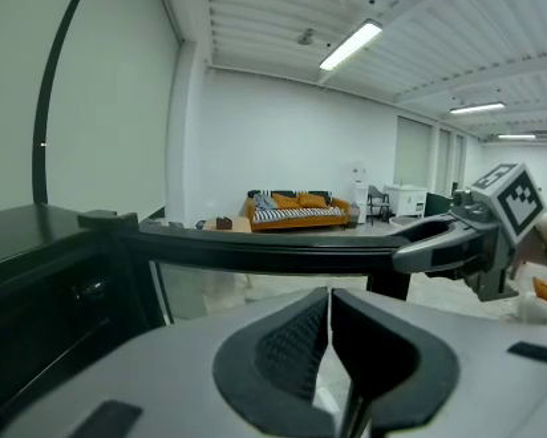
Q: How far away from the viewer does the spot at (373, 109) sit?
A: roughly 3.63 metres
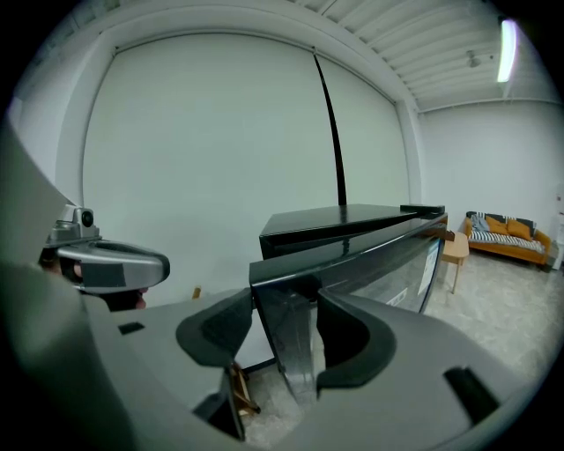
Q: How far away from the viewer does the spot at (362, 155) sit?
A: roughly 1.07 metres
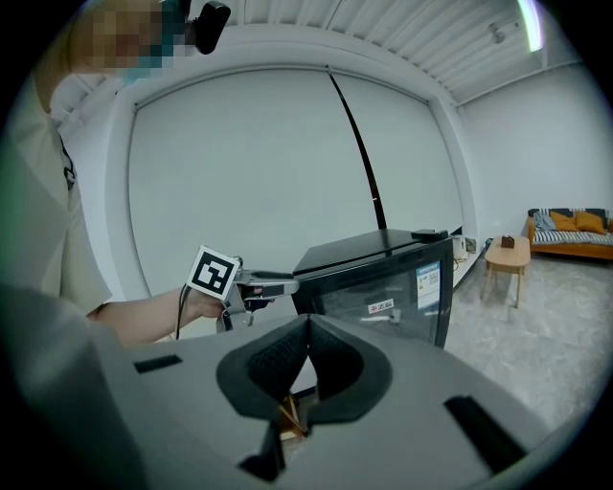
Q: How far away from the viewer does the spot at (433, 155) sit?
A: roughly 1.27 metres
